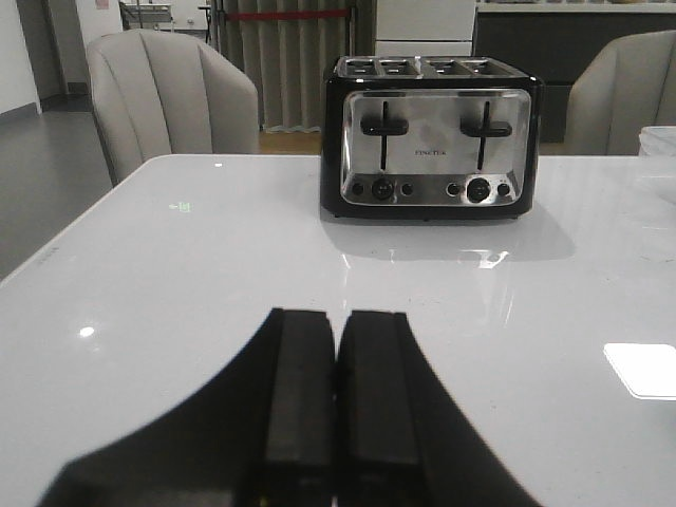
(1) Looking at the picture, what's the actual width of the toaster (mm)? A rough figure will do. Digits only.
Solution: 252
